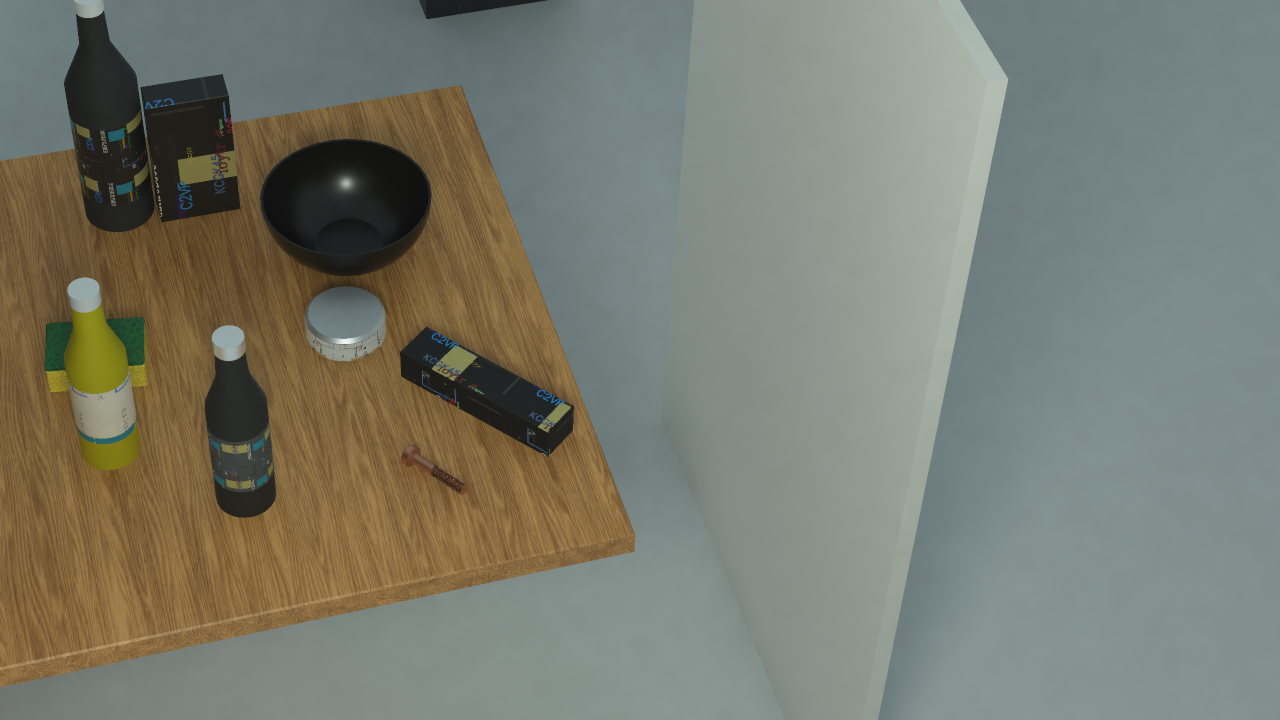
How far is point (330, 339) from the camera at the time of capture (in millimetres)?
2557

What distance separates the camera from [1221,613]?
3.29m

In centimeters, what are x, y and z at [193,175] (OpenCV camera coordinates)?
(-49.0, -20.2, 267.5)

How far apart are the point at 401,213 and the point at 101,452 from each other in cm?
46.0

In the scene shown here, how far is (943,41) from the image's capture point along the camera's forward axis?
7.165ft

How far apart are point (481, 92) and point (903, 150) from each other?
5.583ft

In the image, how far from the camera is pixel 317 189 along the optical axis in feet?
8.93

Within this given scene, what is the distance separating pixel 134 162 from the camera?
8.662 feet

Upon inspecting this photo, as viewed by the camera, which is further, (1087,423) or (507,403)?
(1087,423)

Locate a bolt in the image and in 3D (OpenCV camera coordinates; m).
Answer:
[431,469], at (-0.211, 0.111, 2.465)

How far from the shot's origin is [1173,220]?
149.94 inches

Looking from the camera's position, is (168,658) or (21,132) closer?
(168,658)

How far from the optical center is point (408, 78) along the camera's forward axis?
12.978ft

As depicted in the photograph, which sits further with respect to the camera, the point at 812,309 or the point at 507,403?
the point at 812,309

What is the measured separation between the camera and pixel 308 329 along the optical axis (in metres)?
2.57

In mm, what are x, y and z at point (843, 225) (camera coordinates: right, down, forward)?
(212, -140, 2545)

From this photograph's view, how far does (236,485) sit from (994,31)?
6.854ft

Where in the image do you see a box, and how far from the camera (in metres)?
(487, 391), 2.508 metres

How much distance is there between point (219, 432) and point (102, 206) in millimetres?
446
